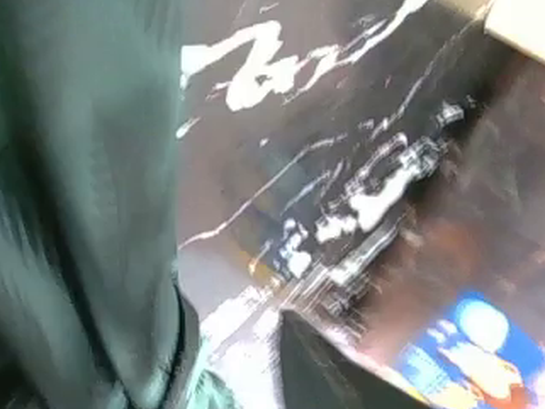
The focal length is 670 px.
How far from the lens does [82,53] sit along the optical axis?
86 millimetres

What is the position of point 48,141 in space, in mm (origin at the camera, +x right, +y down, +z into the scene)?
(-31, -9, 88)

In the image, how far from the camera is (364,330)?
429mm

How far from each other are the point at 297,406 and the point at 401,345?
11.95 inches

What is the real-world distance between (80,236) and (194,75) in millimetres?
44

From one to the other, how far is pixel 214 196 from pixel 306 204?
65 millimetres

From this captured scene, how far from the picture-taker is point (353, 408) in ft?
0.289

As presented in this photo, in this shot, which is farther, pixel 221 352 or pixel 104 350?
pixel 221 352

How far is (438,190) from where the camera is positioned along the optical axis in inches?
13.64

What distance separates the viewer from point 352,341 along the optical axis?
1.476 feet

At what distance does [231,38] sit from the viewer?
0.427ft

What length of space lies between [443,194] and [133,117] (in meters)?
0.267

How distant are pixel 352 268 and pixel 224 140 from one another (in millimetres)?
208

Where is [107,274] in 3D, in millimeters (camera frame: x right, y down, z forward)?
(-27, 11, 107)

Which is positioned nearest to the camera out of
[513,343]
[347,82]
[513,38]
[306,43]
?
[306,43]

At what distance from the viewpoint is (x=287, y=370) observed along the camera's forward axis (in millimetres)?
121

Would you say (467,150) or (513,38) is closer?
(513,38)

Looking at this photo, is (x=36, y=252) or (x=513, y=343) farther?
(x=513, y=343)

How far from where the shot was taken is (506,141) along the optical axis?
0.320 m

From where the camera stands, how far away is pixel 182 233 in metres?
0.167

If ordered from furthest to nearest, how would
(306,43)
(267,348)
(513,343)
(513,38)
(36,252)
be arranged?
(513,343) > (267,348) > (513,38) > (306,43) > (36,252)

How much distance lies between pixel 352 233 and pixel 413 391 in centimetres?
15.5

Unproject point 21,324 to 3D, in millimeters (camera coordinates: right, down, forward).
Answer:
(-40, 19, 100)
